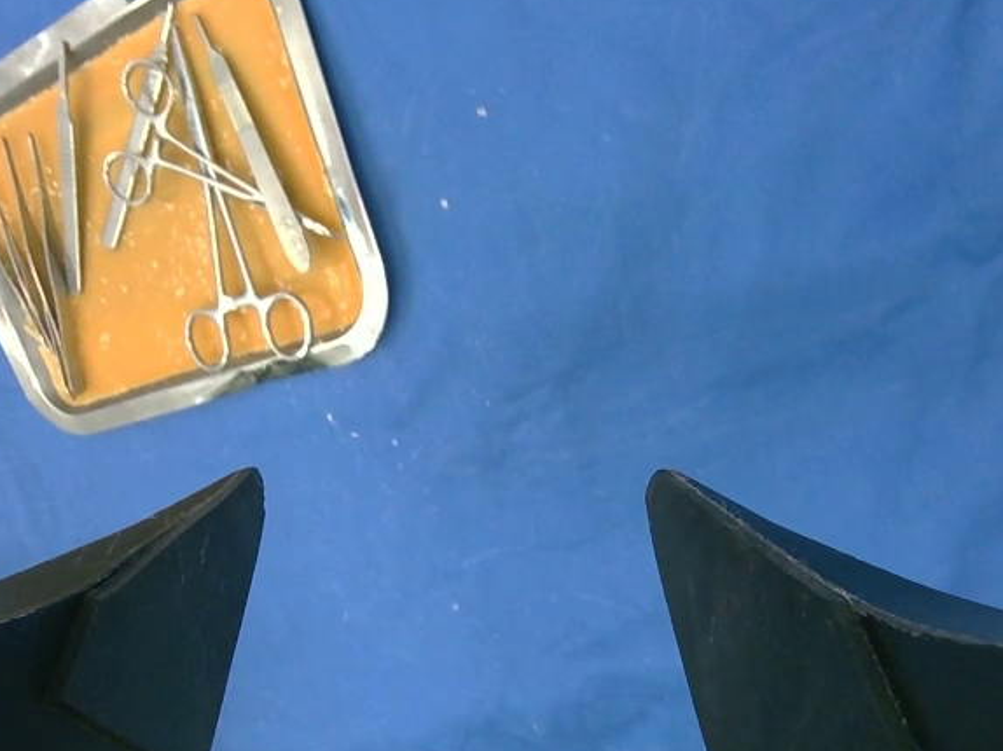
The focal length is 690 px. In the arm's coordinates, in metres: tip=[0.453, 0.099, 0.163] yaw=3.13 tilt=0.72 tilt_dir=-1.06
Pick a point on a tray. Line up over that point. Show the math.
Tray: pixel (2, 329)
Where the gripper would land: (599, 363)
Gap right in the image ≈ -0.346 m
Gap up in the image ≈ -0.006 m, ignoring height (the point only appears above the landing spot because of the viewpoint)
Image right, in the arm's axes = (cos(yaw), sin(yaw)) = (cos(3.13), sin(3.13)) = (-1.000, 0.012)
Image up, in the arm's axes = (-sin(yaw), cos(yaw)) = (-0.012, -1.000)
Move = gap right * image right + gap up * image up = -0.346 * (-1.000, 0.012) + (-0.006) * (-0.012, -1.000) = (0.346, 0.002) m
New position = tip + move = (0.453, 0.099) + (0.346, 0.002) = (0.799, 0.101) m
Distance to move = sqrt(0.346^2 + 0.002^2) = 0.346 m
Lined up before moving (within 0.02 m)? 0.346 >= 0.02, so no
